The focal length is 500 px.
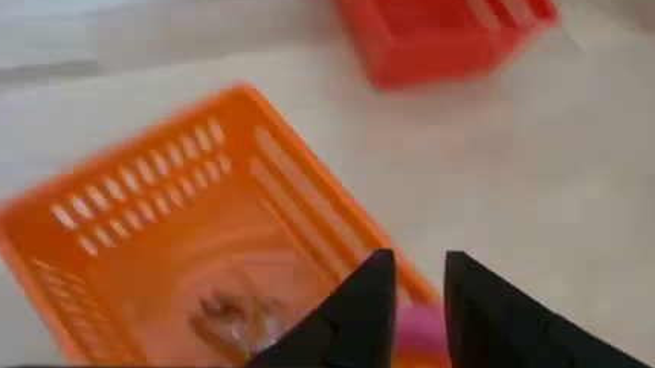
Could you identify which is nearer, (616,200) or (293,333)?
(293,333)

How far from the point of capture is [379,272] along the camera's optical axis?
9.1cm

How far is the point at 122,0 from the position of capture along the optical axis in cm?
31.0

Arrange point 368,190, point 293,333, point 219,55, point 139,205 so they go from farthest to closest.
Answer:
point 219,55
point 368,190
point 139,205
point 293,333

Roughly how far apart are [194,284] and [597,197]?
9.39 inches

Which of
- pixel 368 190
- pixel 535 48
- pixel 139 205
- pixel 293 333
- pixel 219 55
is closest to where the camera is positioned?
pixel 293 333

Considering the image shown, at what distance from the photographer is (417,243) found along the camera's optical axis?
26.3cm

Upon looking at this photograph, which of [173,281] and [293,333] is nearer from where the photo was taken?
[293,333]

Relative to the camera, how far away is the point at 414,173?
0.282 m

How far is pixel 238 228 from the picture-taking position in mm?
252

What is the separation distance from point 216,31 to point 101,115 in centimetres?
8.5

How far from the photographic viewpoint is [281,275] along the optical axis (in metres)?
0.244

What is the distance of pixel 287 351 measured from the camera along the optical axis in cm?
6.2

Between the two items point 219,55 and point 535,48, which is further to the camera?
point 535,48

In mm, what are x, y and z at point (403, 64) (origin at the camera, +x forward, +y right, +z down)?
(282, 44, -68)

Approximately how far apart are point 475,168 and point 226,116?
14.8cm

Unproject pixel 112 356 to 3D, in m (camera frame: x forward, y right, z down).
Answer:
(0.199, -0.083, 0.067)

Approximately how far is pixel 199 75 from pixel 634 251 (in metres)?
0.276

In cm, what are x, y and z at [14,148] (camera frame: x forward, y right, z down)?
(25.7, -15.4, -1.7)

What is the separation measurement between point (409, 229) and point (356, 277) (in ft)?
0.596

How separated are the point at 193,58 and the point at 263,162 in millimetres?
94

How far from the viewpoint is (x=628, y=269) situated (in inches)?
10.68

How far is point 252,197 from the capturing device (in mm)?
260
